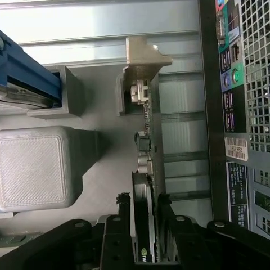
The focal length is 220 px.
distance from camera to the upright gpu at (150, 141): 145 mm
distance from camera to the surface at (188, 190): 220 mm
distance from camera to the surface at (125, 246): 82 mm
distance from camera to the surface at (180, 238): 88 mm
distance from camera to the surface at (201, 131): 218 mm
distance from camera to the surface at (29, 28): 214 mm
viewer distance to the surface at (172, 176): 219 mm
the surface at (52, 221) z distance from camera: 209 mm
